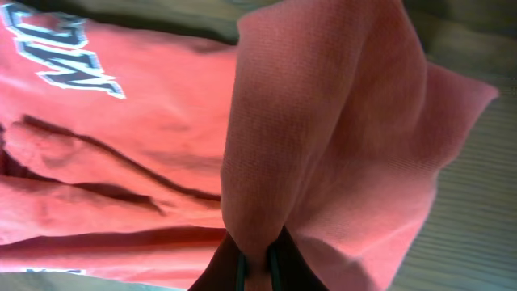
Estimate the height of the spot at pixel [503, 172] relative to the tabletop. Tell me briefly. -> Relative to the tabletop, the height of the spot at pixel [503, 172] is 0mm.
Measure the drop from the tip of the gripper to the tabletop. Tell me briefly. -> To bring its tips level with the tabletop, the hand must descend 93mm.
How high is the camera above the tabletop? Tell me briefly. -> The lens's height over the tabletop is 177mm.
